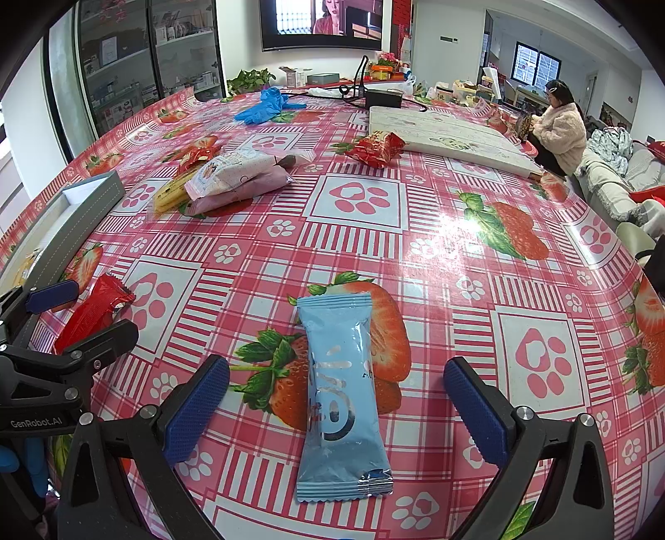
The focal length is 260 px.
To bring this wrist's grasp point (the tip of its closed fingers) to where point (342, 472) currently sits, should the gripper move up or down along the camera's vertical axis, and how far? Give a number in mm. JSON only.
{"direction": "down", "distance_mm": 32}

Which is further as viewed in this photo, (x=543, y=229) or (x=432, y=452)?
(x=543, y=229)

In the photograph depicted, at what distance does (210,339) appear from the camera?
0.117 m

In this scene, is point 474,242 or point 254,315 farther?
point 474,242

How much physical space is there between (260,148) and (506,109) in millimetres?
1334

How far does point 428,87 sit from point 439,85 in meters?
2.395

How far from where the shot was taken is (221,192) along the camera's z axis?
163 mm

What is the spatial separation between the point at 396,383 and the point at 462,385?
0.031 m

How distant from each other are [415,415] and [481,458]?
40 mm

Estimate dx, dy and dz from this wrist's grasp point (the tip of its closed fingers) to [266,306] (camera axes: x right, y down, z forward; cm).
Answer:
(-3.7, -2.5, 0.0)

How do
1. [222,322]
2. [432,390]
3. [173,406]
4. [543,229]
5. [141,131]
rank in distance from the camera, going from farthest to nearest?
[141,131], [543,229], [222,322], [432,390], [173,406]

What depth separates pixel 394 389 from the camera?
0.340 ft

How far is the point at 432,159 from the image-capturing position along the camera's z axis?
0.797ft

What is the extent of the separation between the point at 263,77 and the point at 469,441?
2253 mm

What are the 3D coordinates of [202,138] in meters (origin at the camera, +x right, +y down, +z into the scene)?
(-0.201, -0.221, 0.305)

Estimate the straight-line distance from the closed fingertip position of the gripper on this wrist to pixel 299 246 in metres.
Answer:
0.069

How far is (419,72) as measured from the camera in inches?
111.85

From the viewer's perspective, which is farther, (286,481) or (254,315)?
(254,315)

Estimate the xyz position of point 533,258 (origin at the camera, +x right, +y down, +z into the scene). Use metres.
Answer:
(0.150, -0.020, 0.152)

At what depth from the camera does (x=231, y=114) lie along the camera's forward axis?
0.401 metres

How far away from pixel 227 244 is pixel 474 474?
0.188 metres

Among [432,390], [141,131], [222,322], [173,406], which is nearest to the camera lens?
[173,406]

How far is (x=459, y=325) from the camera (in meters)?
0.122

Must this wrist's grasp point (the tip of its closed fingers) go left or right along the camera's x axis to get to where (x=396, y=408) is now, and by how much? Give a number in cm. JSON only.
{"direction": "right", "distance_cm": 2.5}

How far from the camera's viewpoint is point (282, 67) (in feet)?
5.193

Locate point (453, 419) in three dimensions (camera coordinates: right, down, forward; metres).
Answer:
(0.052, 0.059, 0.093)

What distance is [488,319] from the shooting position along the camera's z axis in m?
0.123
